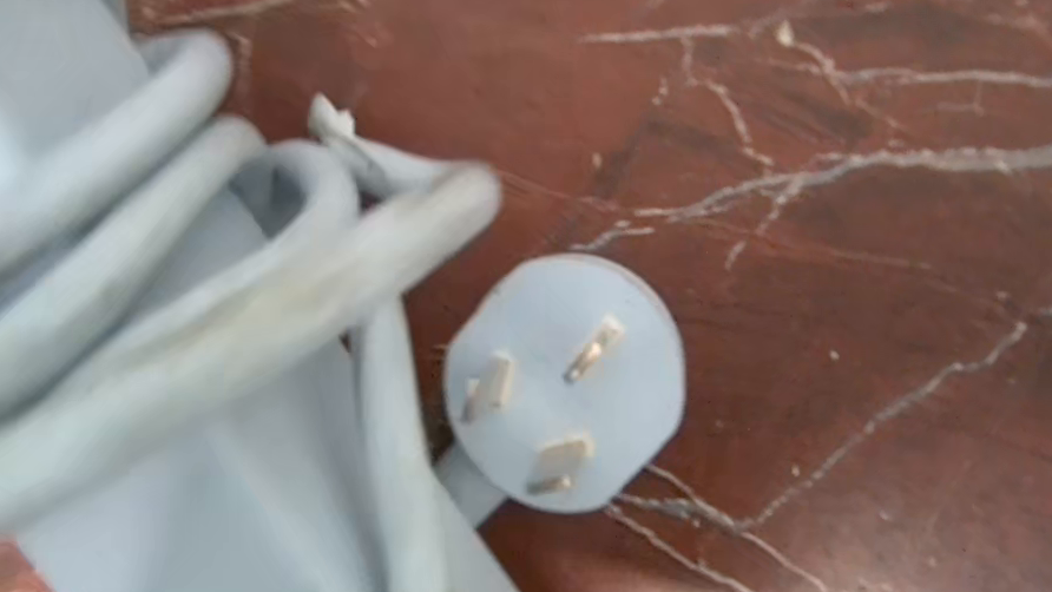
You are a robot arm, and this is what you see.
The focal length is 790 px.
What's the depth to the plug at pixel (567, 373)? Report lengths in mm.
About 133 mm.
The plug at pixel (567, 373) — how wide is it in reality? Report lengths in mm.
About 41 mm.
